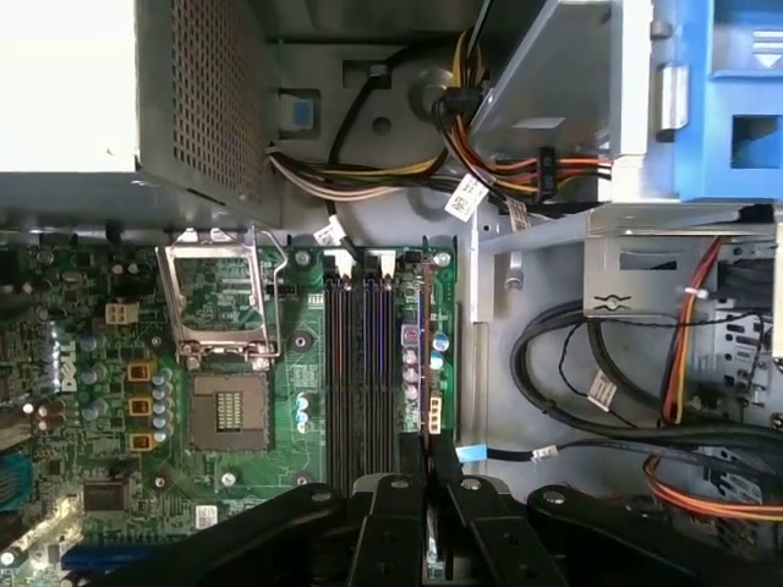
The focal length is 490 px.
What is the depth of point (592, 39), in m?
0.123
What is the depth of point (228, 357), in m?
0.251
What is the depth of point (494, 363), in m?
0.271
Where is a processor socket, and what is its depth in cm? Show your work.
Location: (234, 410)
Edge pixels: (191, 412), (268, 412)
Apparent span = 268 - 191 = 77 px
Actual span: about 4.0 cm
Distance from the camera = focal length * actual span / apparent span = 490 * 4.0 / 77 = 25.5 cm
